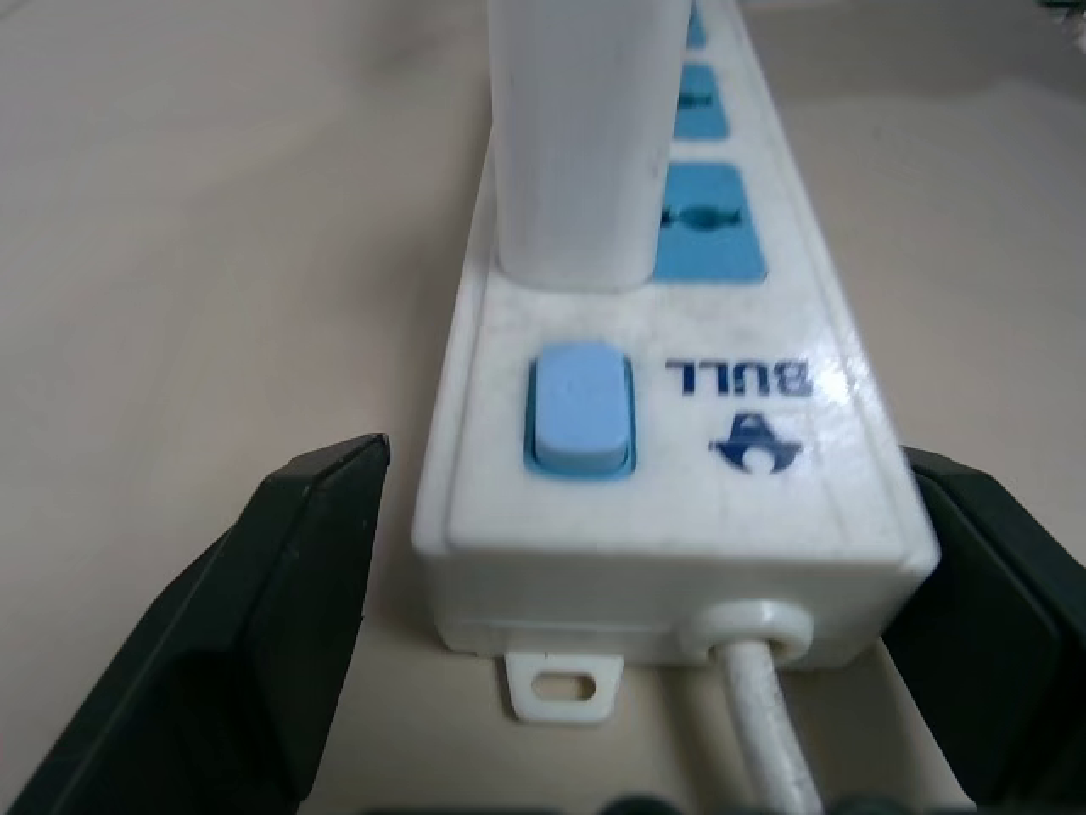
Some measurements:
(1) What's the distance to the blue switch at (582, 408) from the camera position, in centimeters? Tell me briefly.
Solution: The blue switch at (582, 408) appears at a camera distance of 8.1 cm.
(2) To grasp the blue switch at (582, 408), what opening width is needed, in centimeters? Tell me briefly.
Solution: From the image, the width of the blue switch at (582, 408) is estimated at 1.2 cm.
